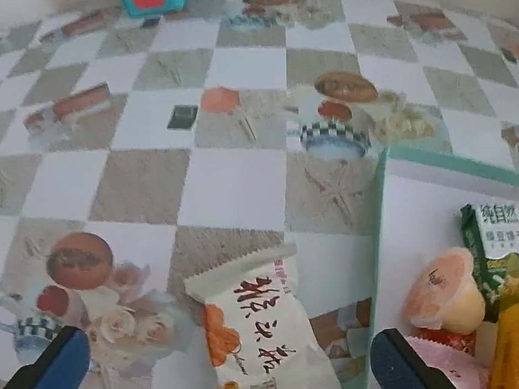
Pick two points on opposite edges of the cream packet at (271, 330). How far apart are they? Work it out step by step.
Physical span ≈ 5.2 cm
Opposite edges: (207, 345), (309, 322)
Apparent span = √((309 - 207)² + (345 - 322)²) = 105 px
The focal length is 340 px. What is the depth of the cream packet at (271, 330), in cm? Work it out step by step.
Depth = focal length · physical span / apparent span = 340 · 5.2 / 105 = 16.8 cm
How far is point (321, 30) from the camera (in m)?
0.289
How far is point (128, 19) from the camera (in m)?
0.337
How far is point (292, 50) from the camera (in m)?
0.277
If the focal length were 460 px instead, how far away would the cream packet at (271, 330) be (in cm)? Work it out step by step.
Depth = focal length · physical span / apparent span = 460 · 5.2 / 105 = 22.8 cm
